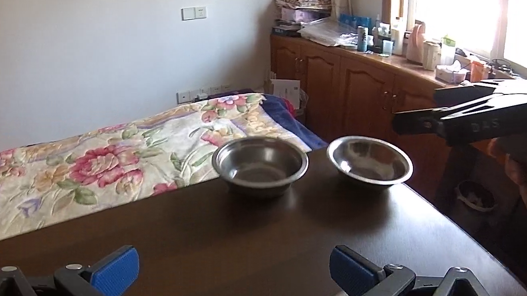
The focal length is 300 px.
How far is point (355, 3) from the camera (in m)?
1.632
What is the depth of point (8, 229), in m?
0.672
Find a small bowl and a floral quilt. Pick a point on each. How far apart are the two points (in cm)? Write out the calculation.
Small bowl: at (256, 166), depth ≈ 44.1 cm
Floral quilt: at (23, 189), depth ≈ 84.6 cm
Gap across the image ≈ 77.6 cm
Depth gap = 84.6 − 44.1 = 40.5 cm
Total distance = √(gap across the image² + depth gap²) = √(77.6² + 40.5²) = 87.5 cm
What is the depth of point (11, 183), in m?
0.864
